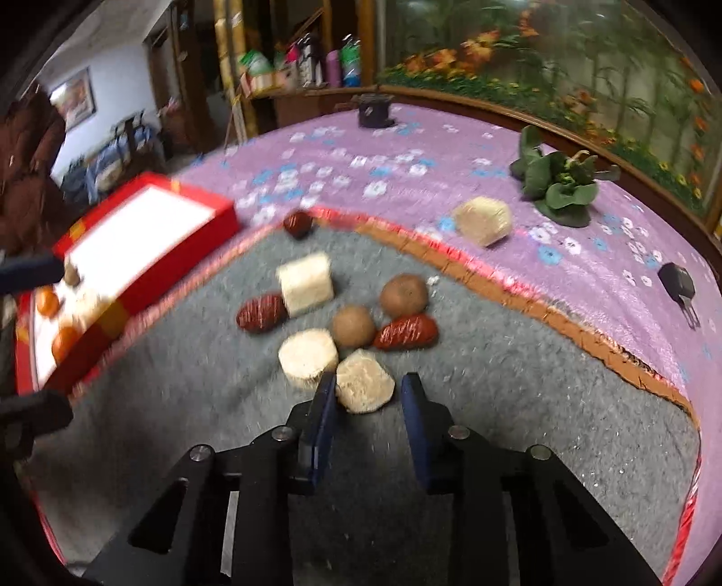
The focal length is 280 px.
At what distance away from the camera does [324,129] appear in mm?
415

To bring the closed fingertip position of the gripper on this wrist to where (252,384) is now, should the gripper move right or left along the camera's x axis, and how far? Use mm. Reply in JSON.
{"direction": "left", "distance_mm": 58}

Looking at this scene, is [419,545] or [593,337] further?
[593,337]

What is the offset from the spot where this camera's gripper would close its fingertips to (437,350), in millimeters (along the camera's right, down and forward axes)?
(34, -16, 6)

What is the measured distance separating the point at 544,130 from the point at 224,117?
13.920ft

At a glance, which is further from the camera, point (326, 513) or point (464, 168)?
point (464, 168)

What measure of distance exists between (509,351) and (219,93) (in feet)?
16.249

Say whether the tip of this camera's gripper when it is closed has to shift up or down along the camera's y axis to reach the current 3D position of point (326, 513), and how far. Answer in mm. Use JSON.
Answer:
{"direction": "down", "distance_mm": 46}

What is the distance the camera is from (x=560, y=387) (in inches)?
4.61

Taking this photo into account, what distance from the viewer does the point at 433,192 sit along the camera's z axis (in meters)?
0.249

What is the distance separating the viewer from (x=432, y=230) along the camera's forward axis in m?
0.202

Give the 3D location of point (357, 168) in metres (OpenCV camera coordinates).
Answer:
(-0.012, -0.161, 0.287)

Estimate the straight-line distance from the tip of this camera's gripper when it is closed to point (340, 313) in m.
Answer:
0.038

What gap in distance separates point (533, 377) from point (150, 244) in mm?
323

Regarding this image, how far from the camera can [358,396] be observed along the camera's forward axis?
0.113m

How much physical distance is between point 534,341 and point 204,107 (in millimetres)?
4111

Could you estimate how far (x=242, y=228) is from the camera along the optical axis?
220 millimetres

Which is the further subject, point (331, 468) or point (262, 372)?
point (262, 372)

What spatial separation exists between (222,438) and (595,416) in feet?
0.627

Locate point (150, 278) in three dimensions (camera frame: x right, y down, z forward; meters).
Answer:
(-0.157, -0.023, 0.154)

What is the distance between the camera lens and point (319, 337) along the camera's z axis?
127 mm

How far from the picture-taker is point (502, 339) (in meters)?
0.137

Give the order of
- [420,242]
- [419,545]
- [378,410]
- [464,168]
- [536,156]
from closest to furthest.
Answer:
[419,545], [378,410], [420,242], [536,156], [464,168]

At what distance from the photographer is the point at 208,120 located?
2.571 m

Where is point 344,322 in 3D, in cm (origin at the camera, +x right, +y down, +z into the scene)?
(-1.1, 0.6, 12.6)

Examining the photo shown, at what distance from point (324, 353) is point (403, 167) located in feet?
0.830

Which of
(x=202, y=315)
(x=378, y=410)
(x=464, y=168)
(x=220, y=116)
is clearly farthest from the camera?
(x=220, y=116)
